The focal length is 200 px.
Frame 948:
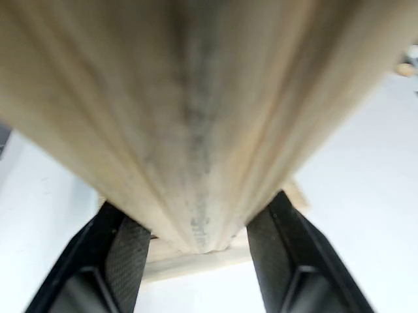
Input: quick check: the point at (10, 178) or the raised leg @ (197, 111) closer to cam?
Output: the raised leg @ (197, 111)
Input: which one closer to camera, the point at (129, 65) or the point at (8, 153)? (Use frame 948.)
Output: the point at (129, 65)
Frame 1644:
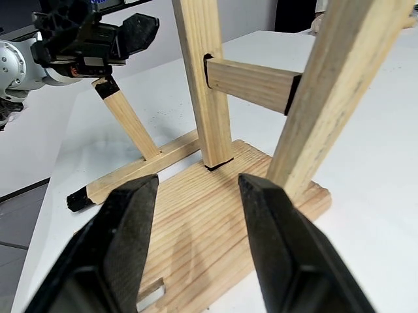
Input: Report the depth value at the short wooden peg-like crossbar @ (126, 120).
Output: 9.6 inches
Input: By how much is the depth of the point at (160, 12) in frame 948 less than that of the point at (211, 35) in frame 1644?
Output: 5.5 inches
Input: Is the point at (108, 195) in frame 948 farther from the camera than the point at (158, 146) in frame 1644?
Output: no
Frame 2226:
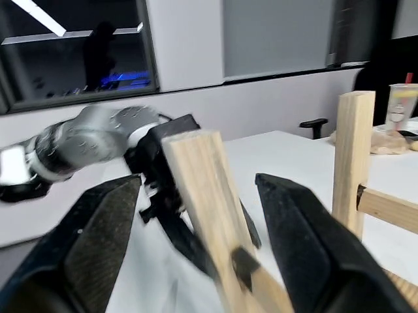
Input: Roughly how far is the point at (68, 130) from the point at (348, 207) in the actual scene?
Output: 11.9 inches
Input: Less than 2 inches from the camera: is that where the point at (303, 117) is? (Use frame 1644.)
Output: no
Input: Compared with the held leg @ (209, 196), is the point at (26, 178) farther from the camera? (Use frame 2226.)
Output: yes
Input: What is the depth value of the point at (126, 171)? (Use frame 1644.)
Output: 10.8 inches
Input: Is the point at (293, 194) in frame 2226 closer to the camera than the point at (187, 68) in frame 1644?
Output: yes
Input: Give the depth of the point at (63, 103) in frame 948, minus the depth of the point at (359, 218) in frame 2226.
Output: -6.2 inches
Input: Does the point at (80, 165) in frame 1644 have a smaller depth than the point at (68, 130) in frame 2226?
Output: no
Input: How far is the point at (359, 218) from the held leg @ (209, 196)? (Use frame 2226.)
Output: 6.7 inches
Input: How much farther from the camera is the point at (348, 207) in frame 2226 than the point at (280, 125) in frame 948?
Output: 5.6 inches
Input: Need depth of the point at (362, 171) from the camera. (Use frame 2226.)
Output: 7.1 inches
